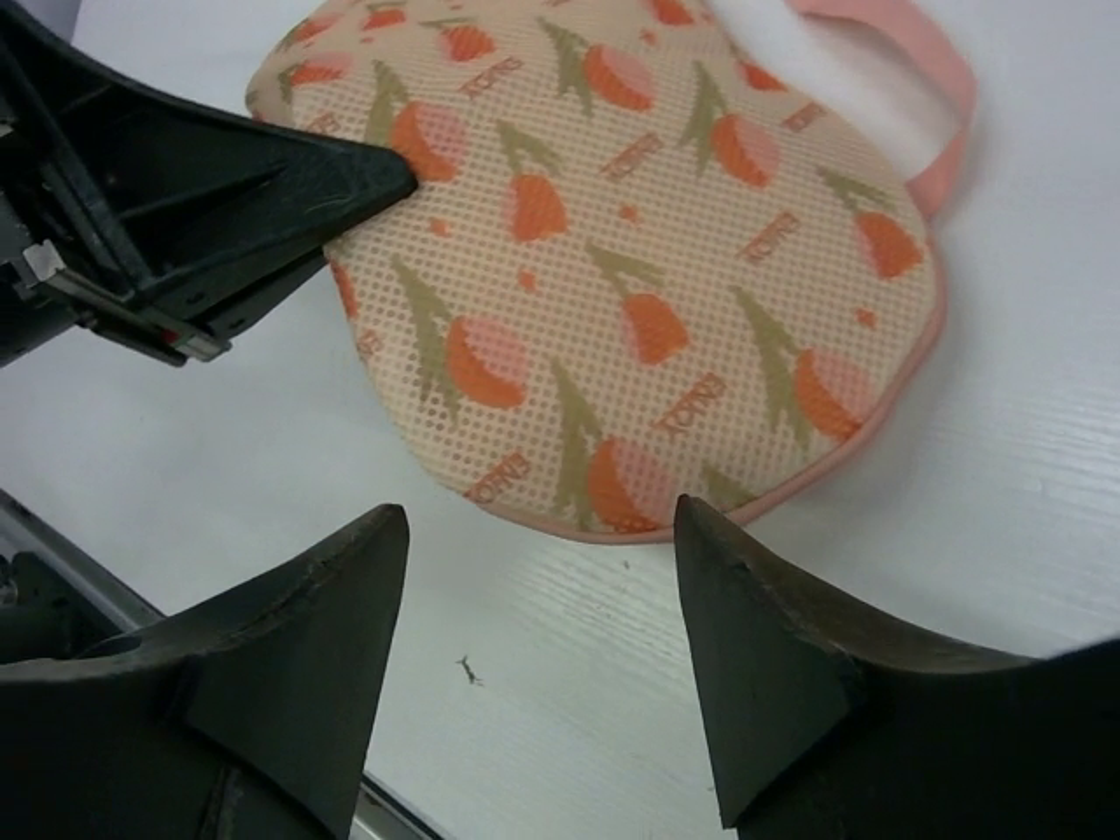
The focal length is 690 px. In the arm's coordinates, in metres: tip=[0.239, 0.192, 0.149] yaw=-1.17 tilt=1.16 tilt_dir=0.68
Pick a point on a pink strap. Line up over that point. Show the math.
Pink strap: at (935, 44)
Where the gripper would land: (635, 524)
Offset right in the image: about 0.085 m
Offset up in the image: about 0.159 m
Image right, in the arm's axes = (cos(yaw), sin(yaw)) = (cos(-1.17), sin(-1.17)) = (0.390, -0.921)
Image up, in the arm's axes = (-sin(yaw), cos(yaw)) = (0.921, 0.390)
Move = offset right * image right + offset up * image up = 0.085 * (0.390, -0.921) + 0.159 * (0.921, 0.390) = (0.180, -0.016) m
Goal = tip + move = (0.239, 0.192) + (0.180, -0.016) = (0.419, 0.176) m
Length of the move = sqrt(0.180^2 + (-0.016)^2) = 0.181 m
Already lined up (within 0.02 m)? 0.181 >= 0.02, so no
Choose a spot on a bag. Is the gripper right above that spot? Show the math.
Bag: at (655, 284)
Where the gripper would land: (635, 524)
Offset right in the image: about 0.007 m
Offset up in the image: about 0.069 m
Image right, in the arm's axes = (cos(yaw), sin(yaw)) = (cos(-1.17), sin(-1.17)) = (0.390, -0.921)
Image up, in the arm's axes = (-sin(yaw), cos(yaw)) = (0.921, 0.390)
Move = offset right * image right + offset up * image up = 0.007 * (0.390, -0.921) + 0.069 * (0.921, 0.390) = (0.066, 0.020) m
Goal = tip + move = (0.239, 0.192) + (0.066, 0.020) = (0.305, 0.212) m
Length of the move = sqrt(0.066^2 + 0.020^2) = 0.069 m
Lined up (within 0.02 m)? 0.069 >= 0.02, so no
